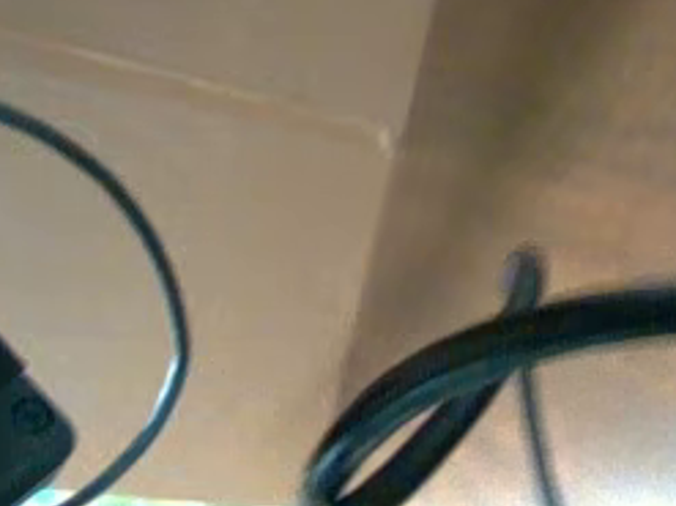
**How far is the surface at x=61, y=406 from me, looking through this camera?**
847 mm

**Which sits closer to the camera, the surface at x=496, y=20 or the surface at x=266, y=173, in this frame?**
the surface at x=496, y=20

**What distance is the surface at x=64, y=239 from the camera at?**
819 mm

**Range to the surface at x=203, y=294?**
864 mm

**Compute the depth of the surface at x=6, y=236 in camera coordinates.**
805 mm

